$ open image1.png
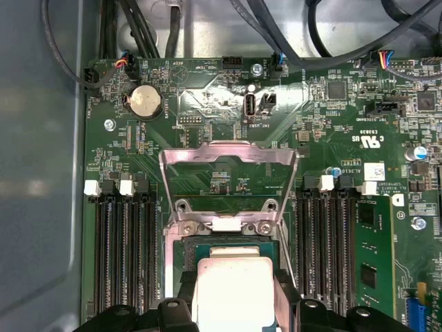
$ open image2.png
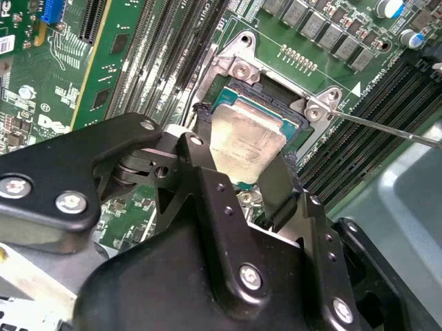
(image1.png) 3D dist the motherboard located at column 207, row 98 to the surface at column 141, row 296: 5 in
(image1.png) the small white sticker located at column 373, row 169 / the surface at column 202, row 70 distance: 5 in
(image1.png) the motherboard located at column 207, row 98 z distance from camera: 7 in
